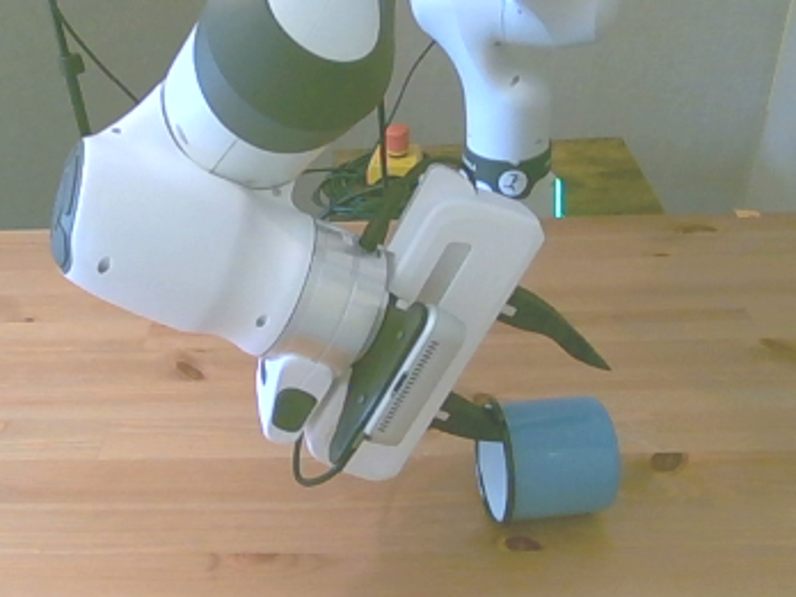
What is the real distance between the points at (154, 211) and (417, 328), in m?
0.170
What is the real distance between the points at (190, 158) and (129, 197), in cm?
6.1
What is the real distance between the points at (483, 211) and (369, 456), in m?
0.175
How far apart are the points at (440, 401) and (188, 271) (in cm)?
19.2
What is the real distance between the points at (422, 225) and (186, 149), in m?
0.136
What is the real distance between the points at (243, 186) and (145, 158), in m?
0.061
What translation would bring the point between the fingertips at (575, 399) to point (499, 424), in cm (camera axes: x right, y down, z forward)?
-5.3, 1.4, -1.7
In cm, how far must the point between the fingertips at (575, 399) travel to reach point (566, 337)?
6.0
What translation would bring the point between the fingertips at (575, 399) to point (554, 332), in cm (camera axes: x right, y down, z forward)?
-2.2, -4.7, -4.3
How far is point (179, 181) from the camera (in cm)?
45.5
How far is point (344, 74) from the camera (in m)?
0.425
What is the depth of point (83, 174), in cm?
43.7
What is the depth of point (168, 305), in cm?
45.9
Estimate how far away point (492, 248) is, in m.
0.507
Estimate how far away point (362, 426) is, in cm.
54.9
